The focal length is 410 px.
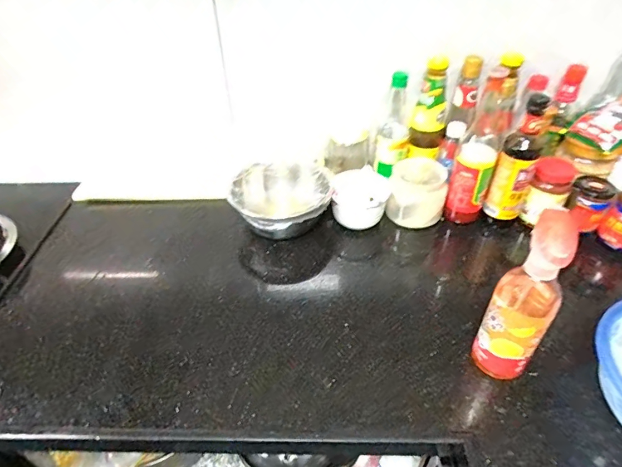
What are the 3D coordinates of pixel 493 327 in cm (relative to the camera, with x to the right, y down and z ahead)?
(22.6, 11.8, 51.3)

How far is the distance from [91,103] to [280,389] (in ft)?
3.061

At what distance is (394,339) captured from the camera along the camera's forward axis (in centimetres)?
60.5

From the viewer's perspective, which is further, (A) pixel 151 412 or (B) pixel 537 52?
(B) pixel 537 52

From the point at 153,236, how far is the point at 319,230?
323 mm

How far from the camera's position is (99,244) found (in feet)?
2.606

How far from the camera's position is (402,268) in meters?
0.901

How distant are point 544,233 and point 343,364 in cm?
30.5

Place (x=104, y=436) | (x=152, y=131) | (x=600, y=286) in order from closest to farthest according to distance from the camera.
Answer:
1. (x=104, y=436)
2. (x=600, y=286)
3. (x=152, y=131)

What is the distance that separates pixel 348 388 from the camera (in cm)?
54.9

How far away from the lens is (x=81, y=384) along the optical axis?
22.24 inches

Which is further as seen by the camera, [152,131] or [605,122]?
[152,131]

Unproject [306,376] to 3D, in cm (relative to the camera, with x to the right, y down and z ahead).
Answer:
(-0.6, 19.7, 56.2)

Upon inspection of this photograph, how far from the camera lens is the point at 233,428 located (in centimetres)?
51.3

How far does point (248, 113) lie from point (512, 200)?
1.986 feet

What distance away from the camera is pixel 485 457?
0.487 m

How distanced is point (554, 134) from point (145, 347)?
808 millimetres

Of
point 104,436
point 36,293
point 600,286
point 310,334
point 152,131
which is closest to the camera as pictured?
point 104,436

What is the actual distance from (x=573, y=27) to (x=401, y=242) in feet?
1.615

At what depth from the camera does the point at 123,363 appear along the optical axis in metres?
0.587

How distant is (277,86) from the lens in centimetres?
93.3

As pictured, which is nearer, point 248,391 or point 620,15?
point 248,391

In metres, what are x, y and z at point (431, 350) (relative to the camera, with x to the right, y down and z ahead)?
(0.174, 0.170, 0.596)
